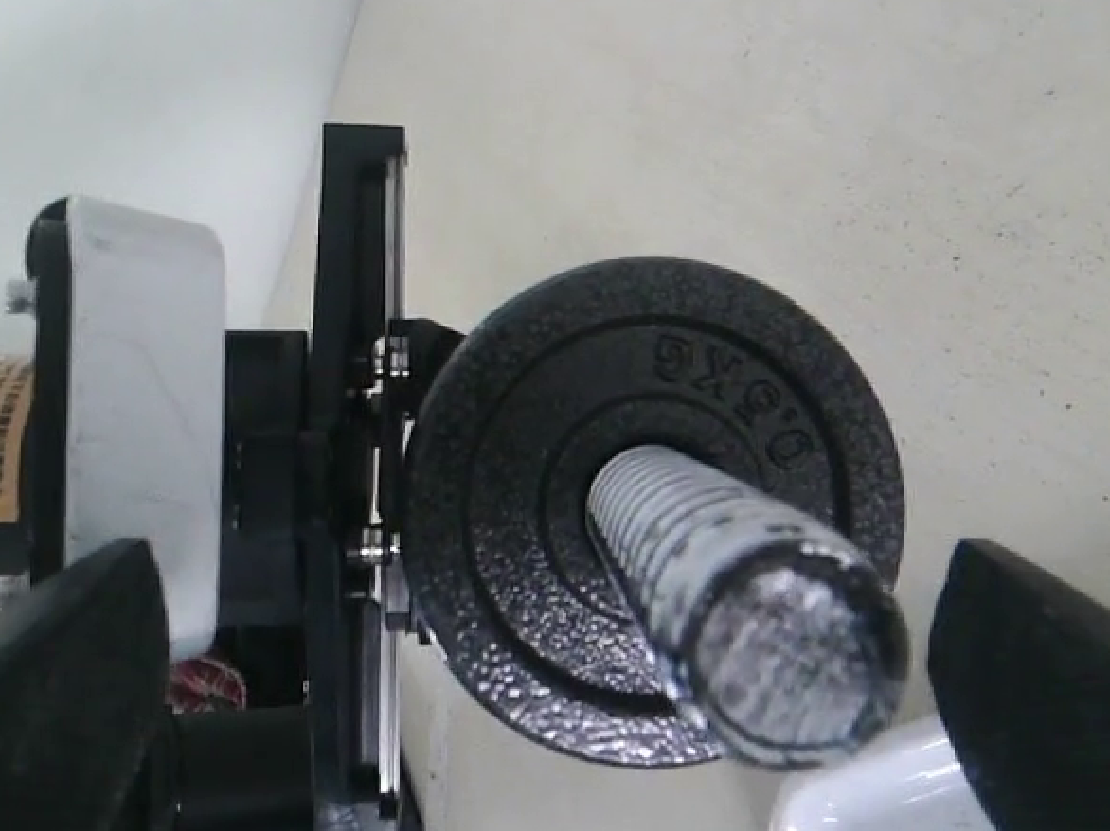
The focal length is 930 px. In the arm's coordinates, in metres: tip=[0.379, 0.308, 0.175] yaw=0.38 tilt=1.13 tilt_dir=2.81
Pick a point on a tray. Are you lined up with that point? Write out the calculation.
Tray: at (877, 803)
Spot straight below the gripper: right of the image
Gap right in the image ≈ -0.094 m
Gap up in the image ≈ -0.053 m
Image right, in the arm's axes = (cos(yaw), sin(yaw)) = (cos(0.38), sin(0.38)) = (0.929, 0.371)
Image up, in the arm's axes = (-sin(yaw), cos(yaw)) = (-0.371, 0.929)
Move = gap right × image right + gap up × image up = -0.094 × (0.929, 0.371) + (-0.053) × (-0.371, 0.929) = (-0.068, -0.084) m
Goal = tip + move = (0.379, 0.308) + (-0.068, -0.084) = (0.311, 0.224) m
Distance to move = √((-0.068)² + (-0.084)²) = 0.108 m
Lined up (within 0.02 m)? 0.108 ≥ 0.02, so no
